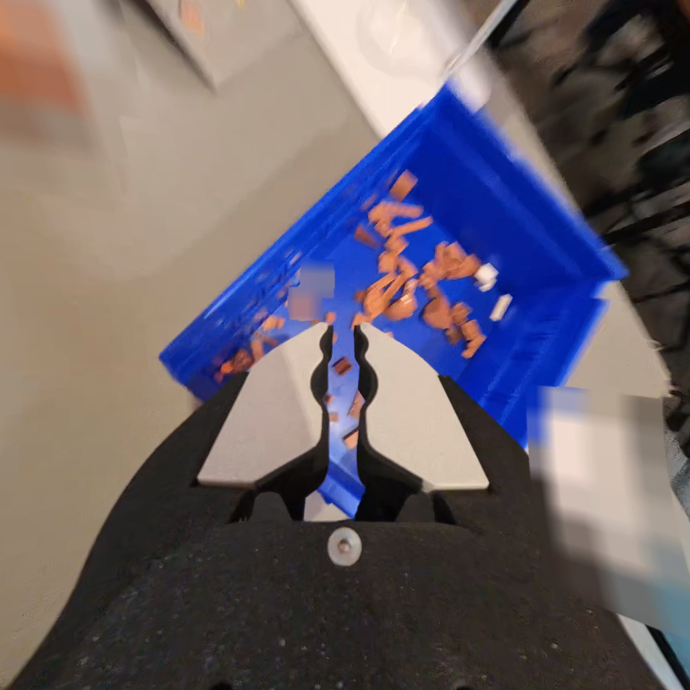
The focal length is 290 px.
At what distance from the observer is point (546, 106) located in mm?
1530

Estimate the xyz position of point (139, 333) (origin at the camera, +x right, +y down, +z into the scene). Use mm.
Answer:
(-165, -9, 233)

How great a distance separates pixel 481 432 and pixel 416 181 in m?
0.287

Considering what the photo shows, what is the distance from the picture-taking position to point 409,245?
305 millimetres

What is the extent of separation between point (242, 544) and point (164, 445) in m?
0.035

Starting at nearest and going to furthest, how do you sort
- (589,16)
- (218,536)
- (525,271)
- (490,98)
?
(218,536)
(525,271)
(490,98)
(589,16)

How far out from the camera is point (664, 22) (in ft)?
3.158

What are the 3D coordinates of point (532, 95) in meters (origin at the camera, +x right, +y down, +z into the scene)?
(0.985, -1.307, 1.518)

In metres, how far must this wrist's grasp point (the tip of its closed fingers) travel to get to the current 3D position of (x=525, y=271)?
0.243

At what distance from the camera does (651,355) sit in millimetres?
392

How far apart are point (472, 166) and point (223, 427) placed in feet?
0.927

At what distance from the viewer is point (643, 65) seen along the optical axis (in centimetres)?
143.9

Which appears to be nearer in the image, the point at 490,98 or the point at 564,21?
the point at 490,98

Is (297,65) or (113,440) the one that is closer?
(113,440)

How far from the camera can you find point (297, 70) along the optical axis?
0.969 feet

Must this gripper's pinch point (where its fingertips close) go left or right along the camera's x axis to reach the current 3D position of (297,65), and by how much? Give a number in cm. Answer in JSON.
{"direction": "left", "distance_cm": 4.8}

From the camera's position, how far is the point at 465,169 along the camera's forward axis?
0.828ft

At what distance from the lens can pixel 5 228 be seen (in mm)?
216

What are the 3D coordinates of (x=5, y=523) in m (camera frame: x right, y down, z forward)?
(-0.235, 0.123, 0.200)

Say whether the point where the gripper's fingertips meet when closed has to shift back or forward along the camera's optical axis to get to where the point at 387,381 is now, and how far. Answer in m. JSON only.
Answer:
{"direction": "back", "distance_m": 0.052}

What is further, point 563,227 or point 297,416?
point 563,227

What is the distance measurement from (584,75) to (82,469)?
2.644m

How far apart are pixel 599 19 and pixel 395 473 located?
2323 mm

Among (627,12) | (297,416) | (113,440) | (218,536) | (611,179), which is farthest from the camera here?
(611,179)

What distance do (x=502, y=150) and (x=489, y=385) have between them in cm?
19.2

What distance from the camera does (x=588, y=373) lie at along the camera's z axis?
0.358 m

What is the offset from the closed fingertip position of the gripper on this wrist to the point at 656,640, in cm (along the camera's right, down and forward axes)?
(40.1, 38.9, 22.8)
